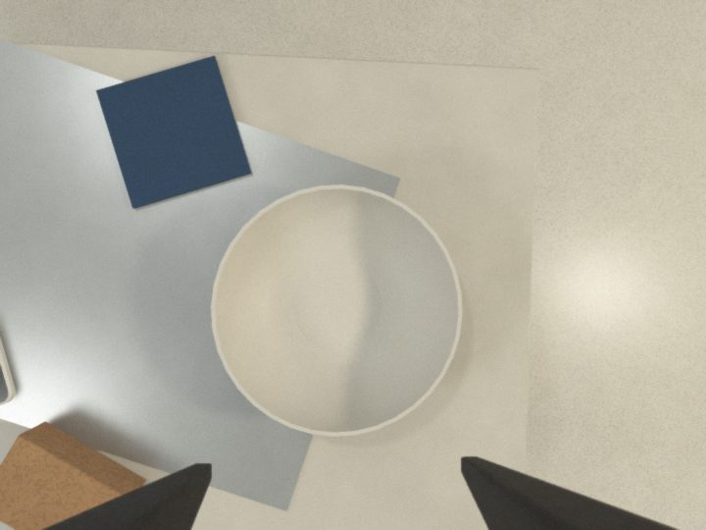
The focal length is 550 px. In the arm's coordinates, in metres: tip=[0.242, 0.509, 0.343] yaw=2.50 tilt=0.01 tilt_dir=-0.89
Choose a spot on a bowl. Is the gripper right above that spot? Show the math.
Bowl: pixel (336, 310)
Going straight down, the gripper lands at: (334, 328)
Error right in the picture: about 0.001 m
Error up in the picture: about 0.015 m
Picture right, in the arm's axes = (cos(yaw), sin(yaw)) = (cos(2.50), sin(2.50)) = (-0.801, 0.598)
Picture up, in the arm's axes = (-sin(yaw), cos(yaw)) = (-0.598, -0.801)
Move = error right * picture right + error up * picture up = 0.001 * (-0.801, 0.598) + 0.015 * (-0.598, -0.801) = (-0.010, -0.011) m
Target = tip + move = (0.242, 0.509) + (-0.010, -0.011) = (0.232, 0.498) m
Distance to move = sqrt((-0.010)^2 + (-0.011)^2) = 0.015 m
Lined up (within 0.02 m)? 0.015 < 0.02, so yes
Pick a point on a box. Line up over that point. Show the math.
Box: pixel (57, 479)
Going straight down, the gripper lands at: (334, 328)
Error right in the picture: about -0.213 m
Error up in the picture: about -0.108 m
Picture right, in the arm's axes = (cos(yaw), sin(yaw)) = (cos(2.50), sin(2.50)) = (-0.801, 0.598)
Picture up, in the arm's axes = (-sin(yaw), cos(yaw)) = (-0.598, -0.801)
Move = error right * picture right + error up * picture up = -0.213 * (-0.801, 0.598) + (-0.108) * (-0.598, -0.801) = (0.235, -0.041) m
Target = tip + move = (0.242, 0.509) + (0.235, -0.041) = (0.477, 0.468) m
Distance to move = sqrt(0.235^2 + (-0.041)^2) = 0.239 m
Lined up before the move (within 0.02 m)? 0.239 >= 0.02, so no
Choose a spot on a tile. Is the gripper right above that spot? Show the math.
Tile: pixel (174, 132)
Going straight down, the gripper lands at: (334, 328)
Error right in the picture: about -0.133 m
Error up in the picture: about 0.166 m
Picture right, in the arm's axes = (cos(yaw), sin(yaw)) = (cos(2.50), sin(2.50)) = (-0.801, 0.598)
Picture up, in the arm's axes = (-sin(yaw), cos(yaw)) = (-0.598, -0.801)
Move = error right * picture right + error up * picture up = -0.133 * (-0.801, 0.598) + 0.166 * (-0.598, -0.801) = (0.007, -0.213) m
Target = tip + move = (0.242, 0.509) + (0.007, -0.213) = (0.249, 0.296) m
Distance to move = sqrt(0.007^2 + (-0.213)^2) = 0.213 m
Lined up (within 0.02 m)? 0.213 >= 0.02, so no
